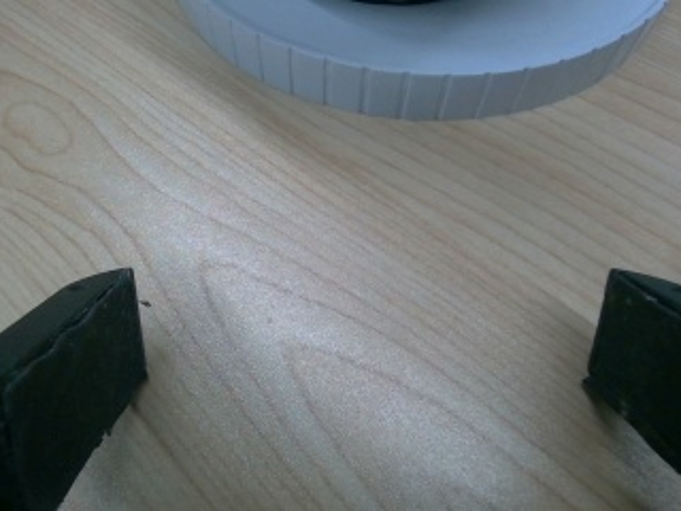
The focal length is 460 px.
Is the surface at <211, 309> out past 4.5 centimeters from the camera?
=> Yes
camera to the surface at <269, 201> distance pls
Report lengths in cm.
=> It's roughly 11.4 centimeters from the lens.
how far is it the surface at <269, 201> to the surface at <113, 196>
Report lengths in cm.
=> About 3.9 centimeters apart.
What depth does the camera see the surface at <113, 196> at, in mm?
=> 113 millimeters.
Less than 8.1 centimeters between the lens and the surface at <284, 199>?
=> No
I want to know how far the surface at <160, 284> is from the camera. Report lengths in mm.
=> It's 103 millimeters away.
